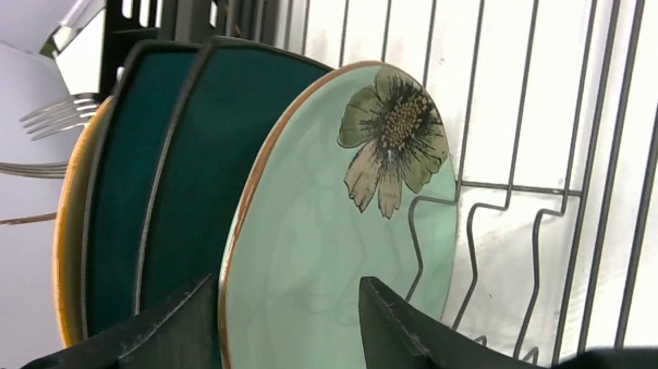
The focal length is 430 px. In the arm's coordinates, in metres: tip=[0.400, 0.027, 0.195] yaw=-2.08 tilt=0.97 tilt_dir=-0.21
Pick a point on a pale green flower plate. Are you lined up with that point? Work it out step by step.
Pale green flower plate: at (331, 284)
Spot straight below the gripper: (317, 279)
Gap right in the image ≈ 0.002 m
Gap up in the image ≈ -0.003 m
Image right, in the arm's axes = (cos(yaw), sin(yaw)) = (cos(-2.08), sin(-2.08)) = (-0.487, -0.873)
Image up, in the arm's axes = (-sin(yaw), cos(yaw)) = (0.873, -0.487)
Move = gap right × image right + gap up × image up = 0.002 × (-0.487, -0.873) + (-0.003) × (0.873, -0.487) = (-0.004, 0.000) m
New position = tip + move = (0.400, 0.027) + (-0.004, 0.000) = (0.396, 0.027) m
Distance to move = √((-0.004)² + 0.000²) = 0.004 m
Lined up (within 0.02 m)? 0.004 < 0.02, so yes
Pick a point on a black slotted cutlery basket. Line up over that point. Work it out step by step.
Black slotted cutlery basket: at (190, 1)
Spot straight below the gripper: (317, 279)
Gap right in the image ≈ -0.092 m
Gap up in the image ≈ 0.155 m
Image right, in the arm's axes = (cos(yaw), sin(yaw)) = (cos(-2.08), sin(-2.08)) = (-0.487, -0.873)
Image up, in the arm's axes = (-sin(yaw), cos(yaw)) = (0.873, -0.487)
Move = gap right × image right + gap up × image up = -0.092 × (-0.487, -0.873) + 0.155 × (0.873, -0.487) = (0.180, 0.005) m
New position = tip + move = (0.400, 0.027) + (0.180, 0.005) = (0.580, 0.032) m
Distance to move = √(0.180² + 0.005²) = 0.180 m
Lined up before moving (within 0.02 m)? 0.180 ≥ 0.02, so no
